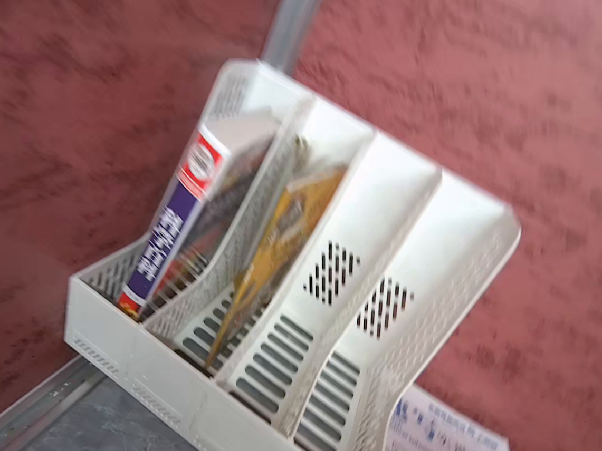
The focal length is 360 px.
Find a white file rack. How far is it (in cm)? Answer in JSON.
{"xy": [353, 365], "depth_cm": 51.9}
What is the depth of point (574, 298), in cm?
41.4
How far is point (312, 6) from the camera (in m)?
0.397
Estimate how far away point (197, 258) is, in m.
0.393
